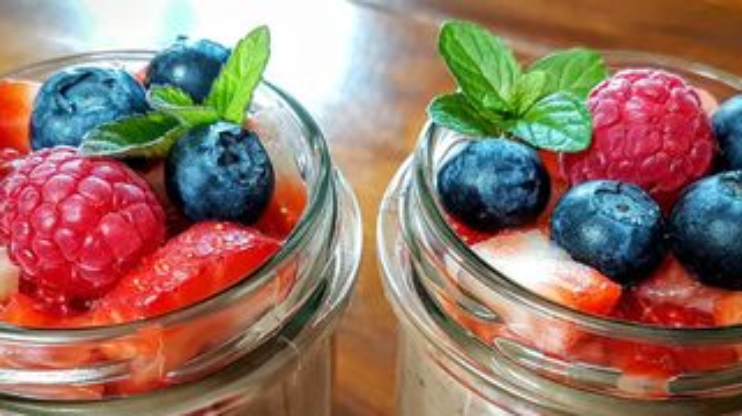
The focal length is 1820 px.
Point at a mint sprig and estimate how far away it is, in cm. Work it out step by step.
Position in the image: (186, 107)
Opposite edges: (82, 153), (269, 58)
Size in pixels = √((269 - 82)² + (153 - 58)²) = 210 px
Actual size ≈ 3.1 cm
Depth = focal length · actual size / size in pixels = 1820 · 3.1 / 210 = 26.9 cm
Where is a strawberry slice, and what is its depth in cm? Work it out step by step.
Position in the image: (183, 287)
Opposite edges: (114, 387), (257, 232)
Size in pixels = √((257 - 114)² + (387 - 232)²) = 211 px
Actual size ≈ 3.0 cm
Depth = focal length · actual size / size in pixels = 1820 · 3.0 / 211 = 25.9 cm
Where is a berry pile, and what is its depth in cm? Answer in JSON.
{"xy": [86, 190], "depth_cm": 25.6}
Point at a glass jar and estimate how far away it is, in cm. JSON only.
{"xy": [151, 412], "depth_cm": 25.8}
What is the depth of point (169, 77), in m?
0.28
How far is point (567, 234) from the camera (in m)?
0.26
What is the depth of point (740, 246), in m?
0.25
